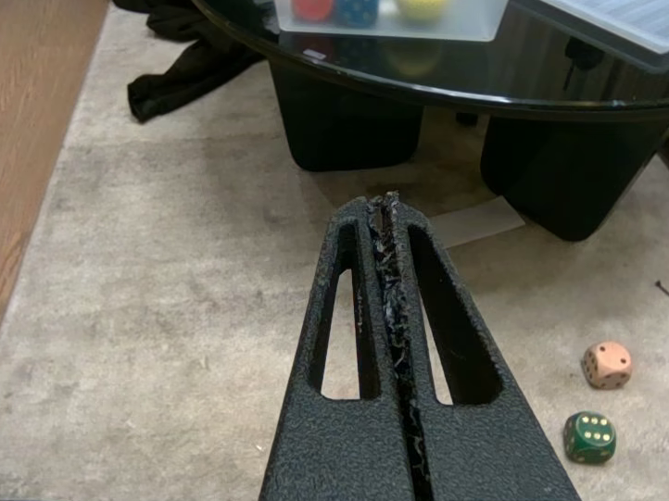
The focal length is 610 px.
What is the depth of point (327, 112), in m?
1.054
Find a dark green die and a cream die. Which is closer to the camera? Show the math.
Dark green die: pixel (590, 437), depth ≈ 71.8 cm
Cream die: pixel (607, 365), depth ≈ 79.8 cm
Comparison: 71.8 < 79.8
Answer: dark green die
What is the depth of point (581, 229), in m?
0.976
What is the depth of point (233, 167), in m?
1.155
